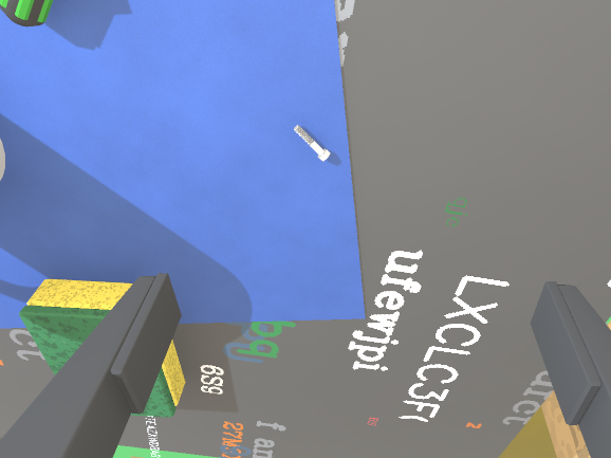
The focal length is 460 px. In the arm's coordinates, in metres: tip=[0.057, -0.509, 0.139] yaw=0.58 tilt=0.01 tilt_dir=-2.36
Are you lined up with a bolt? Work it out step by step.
Bolt: at (312, 143)
Spot straight below the gripper: (361, 94)
Offset right in the image: about -0.020 m
Offset up in the image: about -0.020 m
Image right, in the arm's axes = (cos(yaw), sin(yaw)) = (cos(0.58), sin(0.58)) = (0.836, 0.548)
Image up, in the arm's axes = (-sin(yaw), cos(yaw)) = (-0.548, 0.836)
Move = offset right * image right + offset up * image up = -0.020 * (0.836, 0.548) + (-0.020) * (-0.548, 0.836) = (-0.006, -0.028) m
Goal = tip + move = (0.057, -0.509) + (-0.006, -0.028) = (0.051, -0.537) m
Distance to move = sqrt((-0.006)^2 + (-0.028)^2) = 0.029 m
Lined up (within 0.02 m)? 0.029 >= 0.02, so no
